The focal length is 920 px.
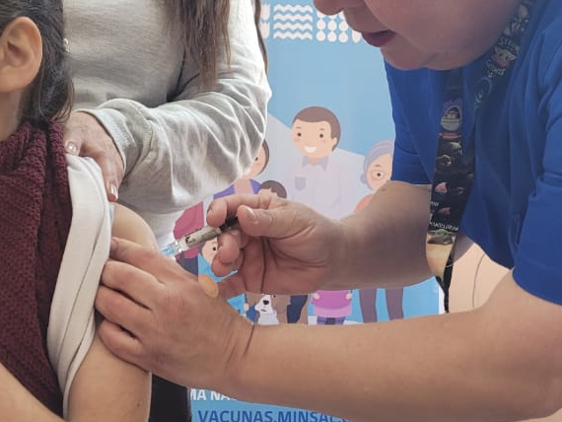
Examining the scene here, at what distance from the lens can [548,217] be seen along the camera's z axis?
0.86 meters

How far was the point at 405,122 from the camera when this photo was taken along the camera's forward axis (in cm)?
143

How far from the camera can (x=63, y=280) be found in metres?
0.91

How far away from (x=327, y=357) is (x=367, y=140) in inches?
76.1

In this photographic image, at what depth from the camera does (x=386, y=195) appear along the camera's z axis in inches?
58.5

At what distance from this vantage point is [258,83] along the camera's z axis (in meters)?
1.35

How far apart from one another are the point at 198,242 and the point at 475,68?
412 mm

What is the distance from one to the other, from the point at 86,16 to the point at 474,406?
68 cm

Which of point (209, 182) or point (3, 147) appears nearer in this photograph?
point (3, 147)

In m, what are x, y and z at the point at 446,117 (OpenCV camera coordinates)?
(0.21, -0.12, 1.22)

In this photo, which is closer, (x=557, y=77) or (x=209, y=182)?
(x=557, y=77)

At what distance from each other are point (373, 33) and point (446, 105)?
0.54ft

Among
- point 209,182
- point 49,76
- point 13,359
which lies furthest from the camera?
point 209,182

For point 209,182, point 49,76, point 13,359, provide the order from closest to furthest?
point 13,359, point 49,76, point 209,182

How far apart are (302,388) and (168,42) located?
55 centimetres

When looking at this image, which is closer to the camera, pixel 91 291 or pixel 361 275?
pixel 91 291

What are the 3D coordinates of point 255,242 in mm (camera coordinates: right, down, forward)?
(-37, 45, 1318)

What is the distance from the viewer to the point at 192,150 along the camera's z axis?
118cm

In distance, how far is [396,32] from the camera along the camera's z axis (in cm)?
105

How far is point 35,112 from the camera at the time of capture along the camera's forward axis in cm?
104

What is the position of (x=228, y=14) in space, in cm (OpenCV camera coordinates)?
(-8, -28, 131)

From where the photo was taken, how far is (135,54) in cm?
121

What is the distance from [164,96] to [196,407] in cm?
157
